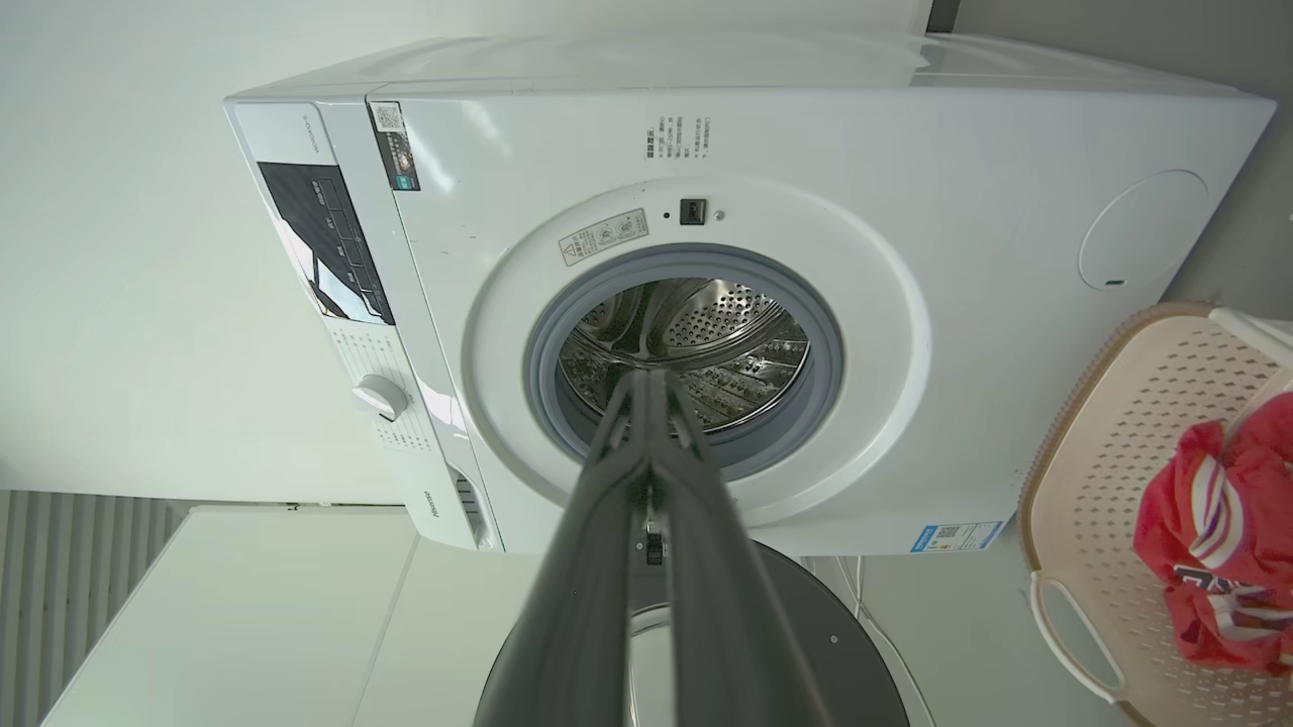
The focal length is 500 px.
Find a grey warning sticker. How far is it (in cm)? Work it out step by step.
Position in the image: (621, 228)
Edges: (562, 252), (645, 219)
Span in the image = √((645 − 562)² + (252 − 219)²) = 89 px
Physical span ≈ 8.1 cm
Distance from the camera = focal length × physical span / span in the image = 500 × 8.1 / 89 = 45.5 cm
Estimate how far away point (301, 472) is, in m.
1.576
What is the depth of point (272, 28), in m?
0.858
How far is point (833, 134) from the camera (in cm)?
37.4
